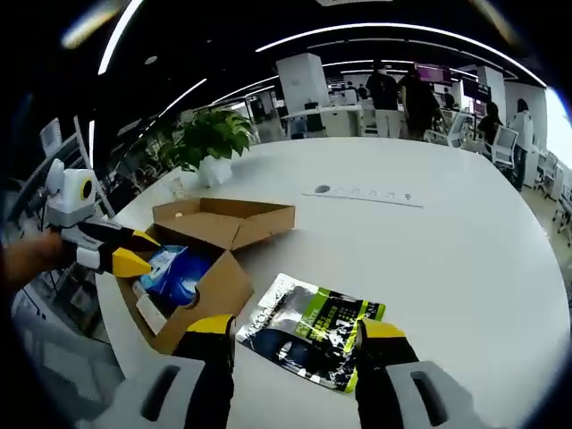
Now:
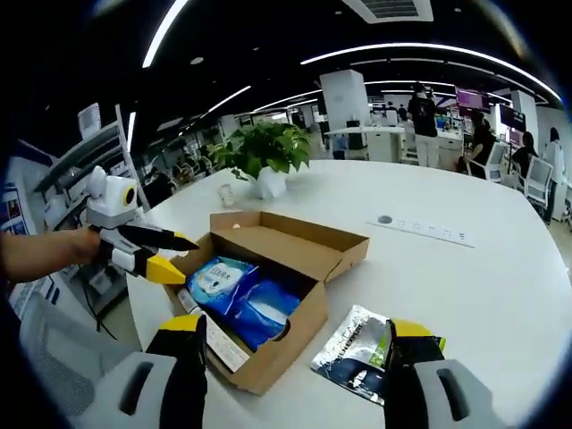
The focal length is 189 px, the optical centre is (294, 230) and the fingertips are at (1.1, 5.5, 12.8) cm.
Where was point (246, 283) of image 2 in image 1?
[177, 263]
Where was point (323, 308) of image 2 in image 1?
[242, 279]
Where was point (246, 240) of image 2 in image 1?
[181, 225]
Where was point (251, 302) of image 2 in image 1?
[181, 280]
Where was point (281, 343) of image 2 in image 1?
[196, 312]
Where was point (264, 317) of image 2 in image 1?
[186, 291]
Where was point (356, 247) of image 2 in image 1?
[266, 214]
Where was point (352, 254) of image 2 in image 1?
[264, 221]
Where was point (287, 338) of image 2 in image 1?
[200, 306]
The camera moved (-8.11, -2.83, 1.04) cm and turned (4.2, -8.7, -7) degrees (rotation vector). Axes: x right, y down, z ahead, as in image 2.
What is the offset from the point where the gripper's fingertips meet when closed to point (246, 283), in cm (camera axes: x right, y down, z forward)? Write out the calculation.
Match in image 1: (177, 263)
Lens distortion: too large to triangulate
Estimated depth ≈ 27.6 cm
Right of the camera ≈ -7.3 cm
Down from the camera ≈ 8.1 cm
From the fingertips = (right, down, depth) - fingertips = (-7.3, 8.1, 27.6) - (1.1, 5.5, 12.8) = (-8.4, 2.6, 14.8) cm
Would the fingertips close on that exact spot? no
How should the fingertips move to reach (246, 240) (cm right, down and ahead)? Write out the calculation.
Match in image 1: (181, 225)
Lens distortion: too large to triangulate
Estimated depth ≈ 35.3 cm
Right of the camera = (x - centre x) · depth / focal length = (246 - 294) · 35.3 / 189 = -9.0 cm
Down from the camera = (y - centre y) · depth / focal length = (240 - 230) · 35.3 / 189 = 1.9 cm
From the fingertips = (right, down, depth) - fingertips = (-9.0, 1.9, 35.3) - (1.1, 5.5, 12.8) = (-10.1, -3.6, 22.5) cm
Would the fingertips close on that exact spot? no
